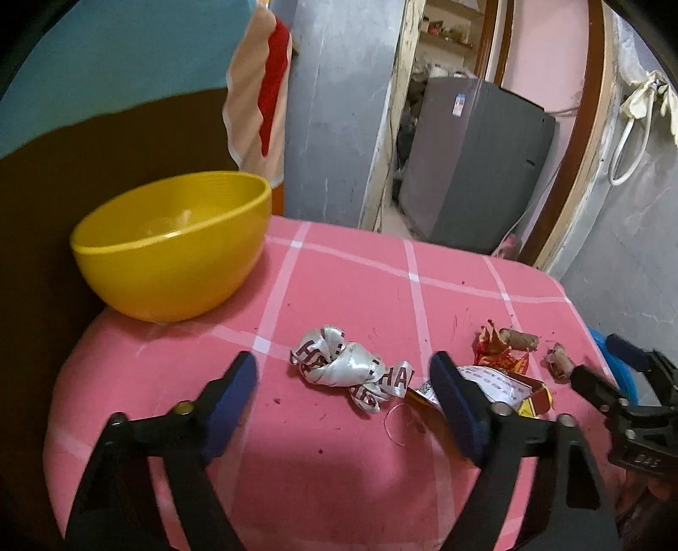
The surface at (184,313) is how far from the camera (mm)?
roughly 126 millimeters
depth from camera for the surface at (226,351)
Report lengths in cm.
roughly 13.1 centimeters
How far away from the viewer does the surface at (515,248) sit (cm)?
roughly 101.8 centimeters
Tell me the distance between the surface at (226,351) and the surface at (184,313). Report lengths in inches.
roughly 1.3 inches
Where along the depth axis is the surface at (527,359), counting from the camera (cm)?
roughly 14.5 centimeters
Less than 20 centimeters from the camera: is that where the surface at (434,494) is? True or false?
true
